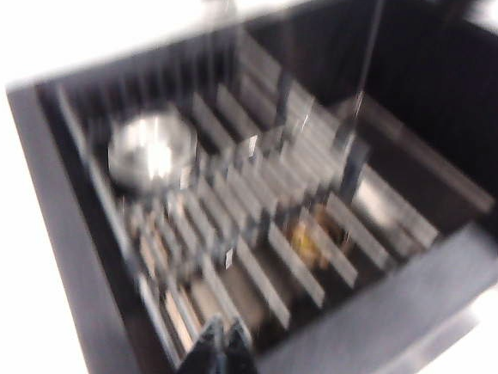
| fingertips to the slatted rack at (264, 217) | 26cm |
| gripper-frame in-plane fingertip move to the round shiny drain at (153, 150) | left 10cm; down 9cm |
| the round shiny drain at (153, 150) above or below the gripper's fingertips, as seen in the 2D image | above |
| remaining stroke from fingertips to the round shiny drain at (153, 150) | 28cm |
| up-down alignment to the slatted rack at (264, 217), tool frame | down 12cm |
